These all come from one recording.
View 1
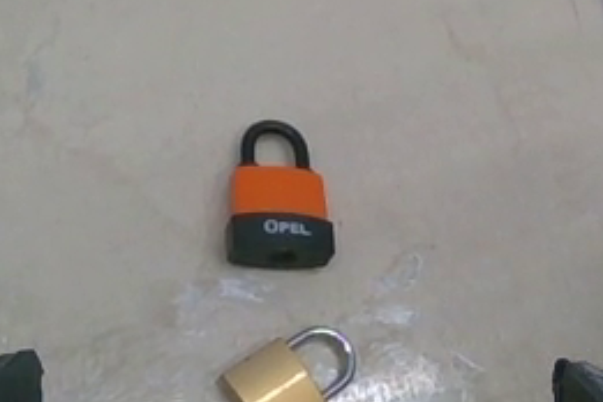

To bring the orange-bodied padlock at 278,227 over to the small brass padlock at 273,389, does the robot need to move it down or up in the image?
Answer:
down
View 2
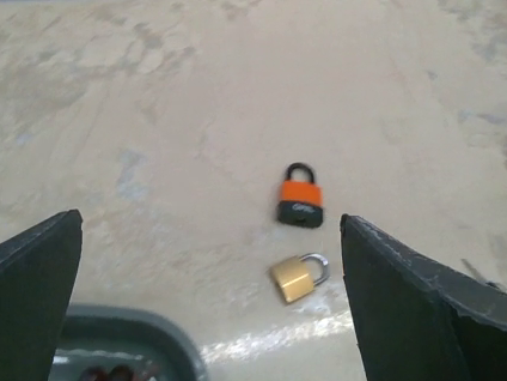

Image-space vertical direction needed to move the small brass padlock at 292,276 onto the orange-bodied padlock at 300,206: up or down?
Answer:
up
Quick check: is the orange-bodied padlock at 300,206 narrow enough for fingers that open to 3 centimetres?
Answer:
No.
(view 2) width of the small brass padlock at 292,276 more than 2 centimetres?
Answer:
Yes.
